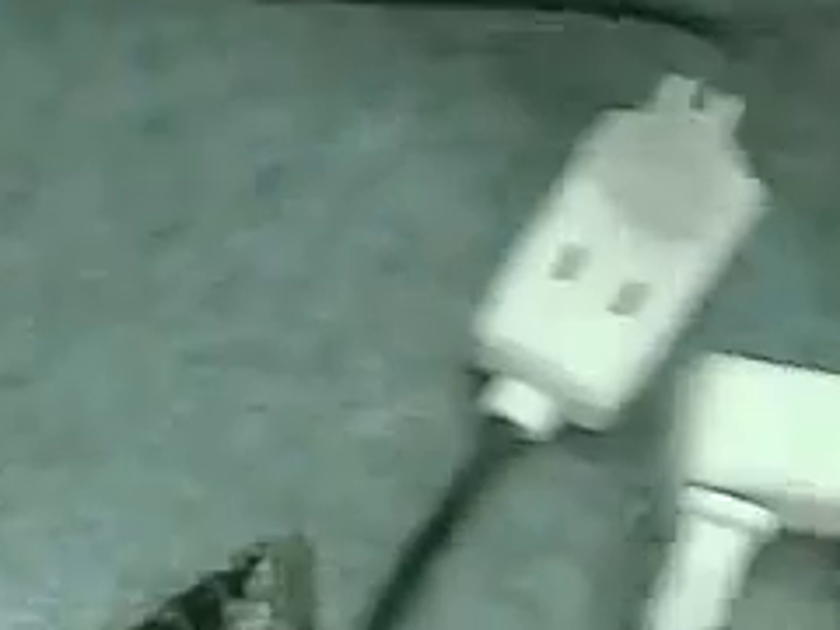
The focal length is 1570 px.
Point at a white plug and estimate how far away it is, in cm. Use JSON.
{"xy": [656, 201], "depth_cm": 25.6}
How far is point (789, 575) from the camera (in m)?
0.26
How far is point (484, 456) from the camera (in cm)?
25.8
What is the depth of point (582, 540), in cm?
26.4
